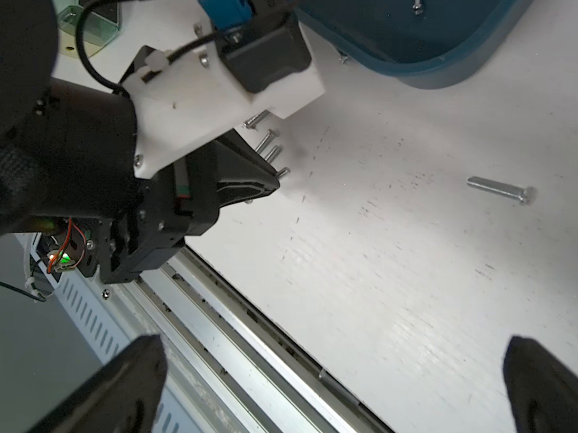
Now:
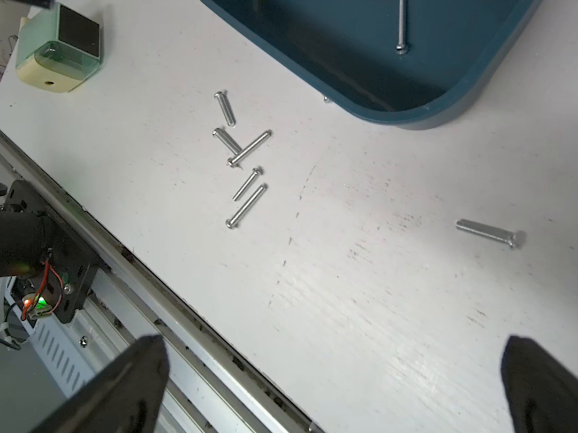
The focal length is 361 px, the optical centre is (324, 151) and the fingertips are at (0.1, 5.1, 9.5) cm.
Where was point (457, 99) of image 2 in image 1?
[471, 50]
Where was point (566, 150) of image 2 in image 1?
out of view
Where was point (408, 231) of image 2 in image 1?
[419, 189]
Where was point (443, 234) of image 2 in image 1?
[454, 191]
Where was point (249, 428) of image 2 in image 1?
[262, 374]
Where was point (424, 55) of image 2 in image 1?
[440, 15]
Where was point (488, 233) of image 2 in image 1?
[499, 189]
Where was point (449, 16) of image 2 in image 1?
out of view
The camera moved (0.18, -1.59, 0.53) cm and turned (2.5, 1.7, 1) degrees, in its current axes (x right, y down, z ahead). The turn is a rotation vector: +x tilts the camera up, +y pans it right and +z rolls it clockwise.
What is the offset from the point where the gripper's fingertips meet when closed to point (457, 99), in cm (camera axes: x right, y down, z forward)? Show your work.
In image 1: (471, 50)
Lens distortion: small, but non-square pixels can throw off triangulation
Depth ≈ 17.1 cm
Right of the camera ≈ 6.3 cm
Down from the camera ≈ -2.3 cm
From the fingertips = (right, down, depth) − fingertips = (6.3, -2.3, 17.1) − (0.1, 5.1, 9.5) = (6.2, -7.4, 7.6) cm
Would closing now pinch that exact spot? no
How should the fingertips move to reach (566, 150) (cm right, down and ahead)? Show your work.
In image 1: out of view, so can't triangulate
Depth ≈ 20.3 cm
Right of the camera = (x − centre x) × depth ÷ focal length = (566 − 324) × 20.3 ÷ 361 = 13.6 cm
Down from the camera = (y − centre y) × depth ÷ focal length = (150 − 151) × 20.3 ÷ 361 = -0.1 cm
From the fingertips = (right, down, depth) − fingertips = (13.6, -0.1, 20.3) − (0.1, 5.1, 9.5) = (13.5, -5.2, 10.8) cm
Would closing now pinch that exact spot? no
